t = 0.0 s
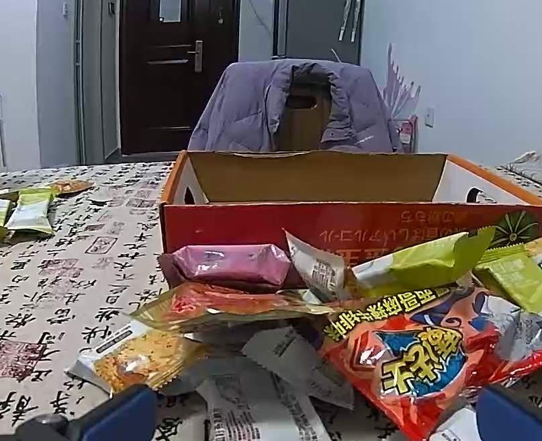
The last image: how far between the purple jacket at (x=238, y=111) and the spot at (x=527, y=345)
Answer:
Around 47.9 inches.
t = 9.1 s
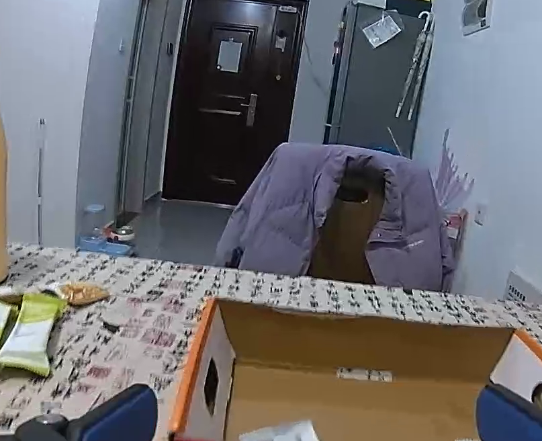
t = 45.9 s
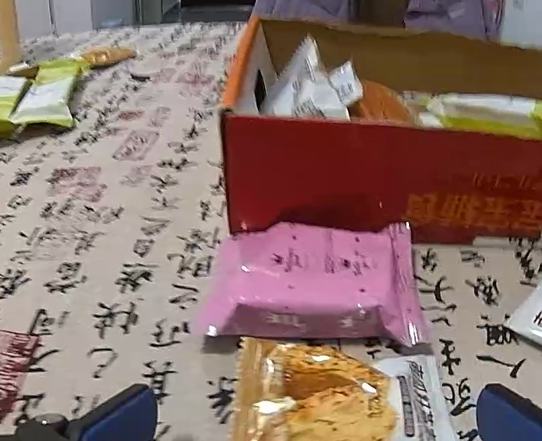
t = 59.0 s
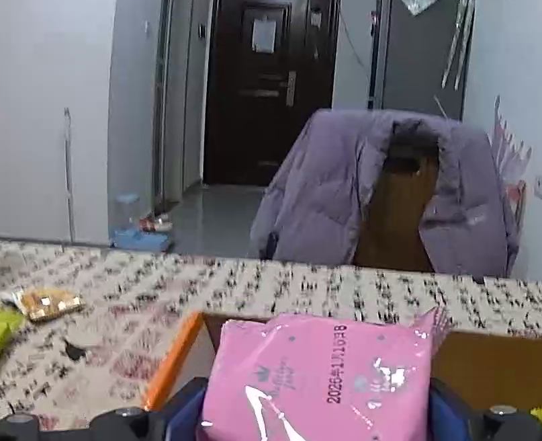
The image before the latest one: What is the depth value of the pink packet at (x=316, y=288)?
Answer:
Roughly 7.8 inches.
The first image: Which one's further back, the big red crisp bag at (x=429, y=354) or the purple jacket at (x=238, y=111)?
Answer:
the purple jacket
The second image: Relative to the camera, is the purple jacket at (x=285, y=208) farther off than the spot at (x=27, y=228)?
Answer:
no
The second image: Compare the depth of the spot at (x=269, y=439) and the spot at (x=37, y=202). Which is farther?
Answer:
the spot at (x=37, y=202)
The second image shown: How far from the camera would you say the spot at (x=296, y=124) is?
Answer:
The depth is 190.9 inches.
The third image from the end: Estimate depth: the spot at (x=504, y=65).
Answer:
It's 74.1 inches away.
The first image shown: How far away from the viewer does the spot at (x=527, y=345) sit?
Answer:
I'd estimate 10.0 inches.
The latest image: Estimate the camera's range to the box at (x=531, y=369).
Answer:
The box at (x=531, y=369) sits about 11.7 inches away.
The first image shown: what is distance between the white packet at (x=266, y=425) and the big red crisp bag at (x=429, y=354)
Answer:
Estimated: 3.4 inches.
